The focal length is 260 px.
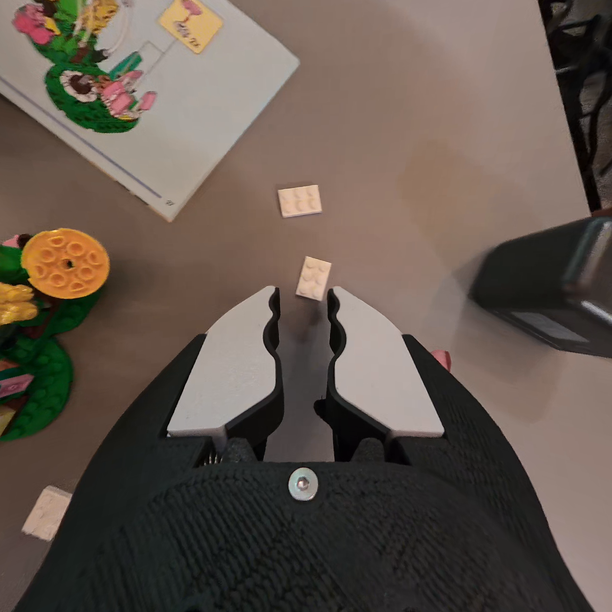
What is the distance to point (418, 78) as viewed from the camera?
0.166 m

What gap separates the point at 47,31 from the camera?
0.142 metres

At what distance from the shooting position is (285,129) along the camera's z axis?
0.158m

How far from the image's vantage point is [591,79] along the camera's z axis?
0.840ft

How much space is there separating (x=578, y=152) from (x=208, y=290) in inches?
14.51

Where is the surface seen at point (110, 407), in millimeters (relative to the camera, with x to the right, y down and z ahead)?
(-112, 59, 148)

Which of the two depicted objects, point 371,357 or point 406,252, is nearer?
point 371,357

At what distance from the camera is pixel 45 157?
14.5cm

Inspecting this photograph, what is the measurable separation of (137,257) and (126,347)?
0.053m

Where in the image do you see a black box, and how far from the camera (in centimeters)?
(546, 291), 11.8 centimeters

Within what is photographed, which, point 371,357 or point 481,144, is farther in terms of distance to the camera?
point 481,144

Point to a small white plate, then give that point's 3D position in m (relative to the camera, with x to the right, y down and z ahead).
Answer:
(313, 278), at (0.005, -0.017, 0.158)

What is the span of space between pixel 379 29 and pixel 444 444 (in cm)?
23.4

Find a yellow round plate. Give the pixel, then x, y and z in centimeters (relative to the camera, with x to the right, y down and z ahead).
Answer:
(65,263), at (-11.3, -2.0, 12.1)

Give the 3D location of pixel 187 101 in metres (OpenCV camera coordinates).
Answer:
(-0.070, -0.121, 0.152)

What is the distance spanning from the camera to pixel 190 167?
153 millimetres

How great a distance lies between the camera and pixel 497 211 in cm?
17.0

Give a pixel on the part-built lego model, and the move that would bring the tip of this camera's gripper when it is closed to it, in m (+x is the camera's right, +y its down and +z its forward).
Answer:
(40, 357), offset (-0.143, 0.036, -0.006)

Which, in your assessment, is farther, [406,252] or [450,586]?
[406,252]

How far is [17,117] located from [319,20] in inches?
7.31

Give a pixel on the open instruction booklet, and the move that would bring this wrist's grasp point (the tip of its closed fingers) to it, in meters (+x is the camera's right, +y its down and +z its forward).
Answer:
[149, 99], offset (-0.091, -0.113, 0.006)

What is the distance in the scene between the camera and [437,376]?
0.255 ft
